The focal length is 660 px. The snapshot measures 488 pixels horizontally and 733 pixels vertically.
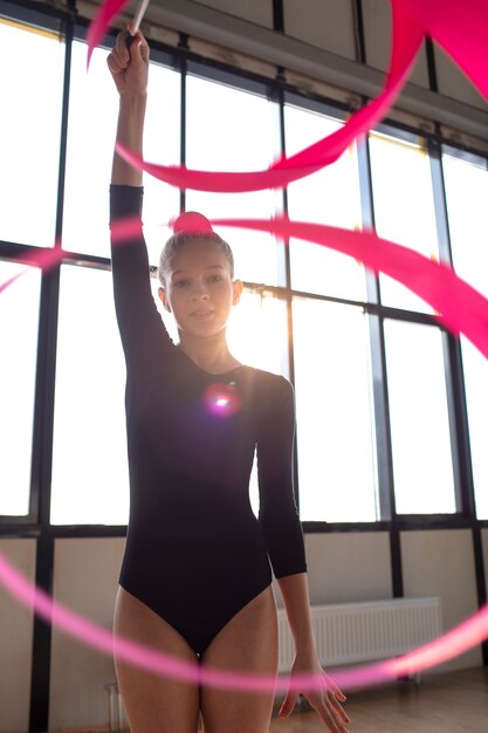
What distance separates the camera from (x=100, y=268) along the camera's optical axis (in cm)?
355

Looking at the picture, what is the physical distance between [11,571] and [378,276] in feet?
9.66

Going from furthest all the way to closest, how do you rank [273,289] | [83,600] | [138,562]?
[273,289] > [83,600] > [138,562]

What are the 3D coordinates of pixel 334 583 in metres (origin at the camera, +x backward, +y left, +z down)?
(-3.92, -0.53, 1.28)

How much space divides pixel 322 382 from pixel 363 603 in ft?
4.38

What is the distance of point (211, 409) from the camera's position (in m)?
1.13

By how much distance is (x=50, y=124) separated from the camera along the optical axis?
11.7 ft

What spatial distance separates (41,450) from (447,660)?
291 cm

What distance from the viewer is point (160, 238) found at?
3.63 m

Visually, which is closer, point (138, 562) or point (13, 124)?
point (138, 562)

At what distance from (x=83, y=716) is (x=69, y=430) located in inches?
51.9

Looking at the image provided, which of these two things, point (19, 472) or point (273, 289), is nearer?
point (19, 472)

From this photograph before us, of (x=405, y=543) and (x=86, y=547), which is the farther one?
(x=405, y=543)

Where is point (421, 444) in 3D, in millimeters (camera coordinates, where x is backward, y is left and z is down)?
(-4621, -1237, 541)

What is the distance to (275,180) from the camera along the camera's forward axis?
1687 millimetres

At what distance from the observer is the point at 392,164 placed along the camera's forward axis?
495cm

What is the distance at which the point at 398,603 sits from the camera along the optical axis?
3.91 metres

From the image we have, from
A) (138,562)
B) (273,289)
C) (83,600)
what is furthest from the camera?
(273,289)

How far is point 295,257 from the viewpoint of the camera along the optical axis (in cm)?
423

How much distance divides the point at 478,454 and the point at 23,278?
3342 millimetres

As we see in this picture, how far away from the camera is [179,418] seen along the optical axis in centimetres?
109

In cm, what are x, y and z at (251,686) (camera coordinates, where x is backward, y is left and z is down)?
(-95, -1, 46)

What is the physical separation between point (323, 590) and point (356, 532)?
1.38 feet
